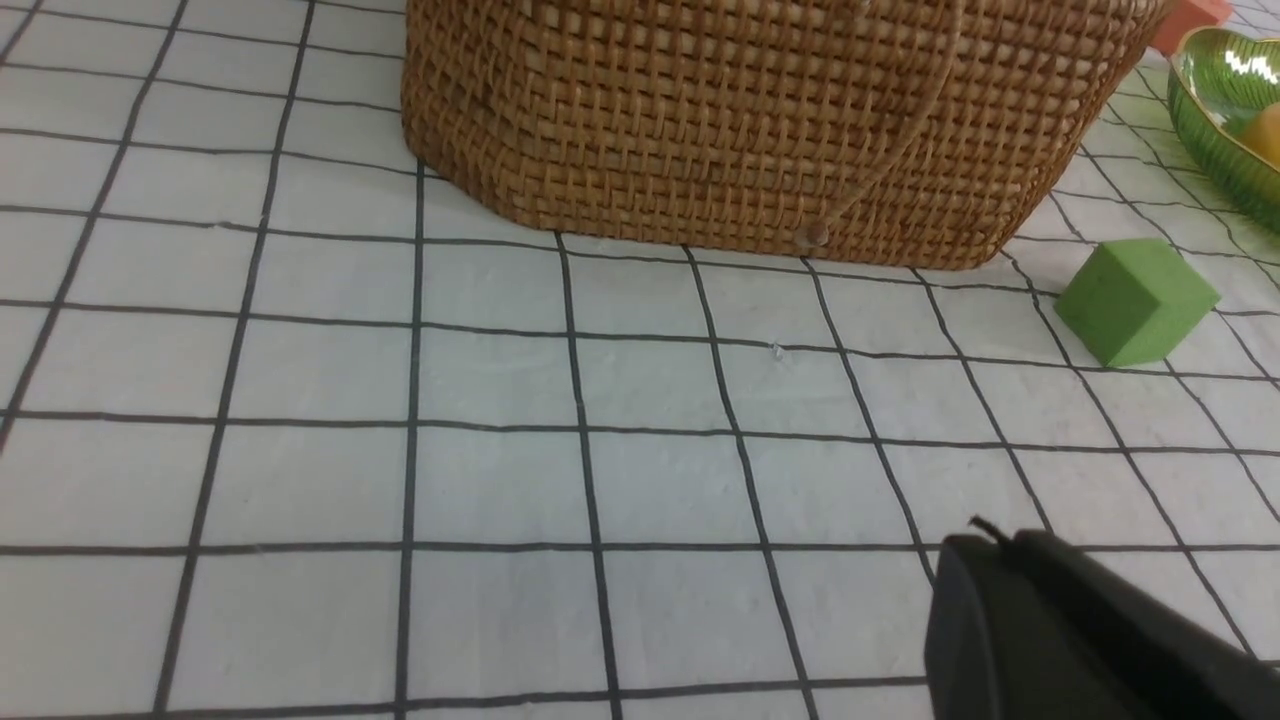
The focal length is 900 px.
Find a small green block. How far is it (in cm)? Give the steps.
Pixel: (1135, 301)
Endpoints: (1087, 346), (1178, 255)
Span in the image = √((1178 - 1087)² + (346 - 255)²) = 129 px
Physical span ≈ 4.7 cm
Depth = focal length × physical span / span in the image = 900 × 4.7 / 129 = 32.8 cm
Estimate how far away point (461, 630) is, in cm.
20.7
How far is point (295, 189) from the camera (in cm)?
30.1
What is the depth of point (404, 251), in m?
0.293
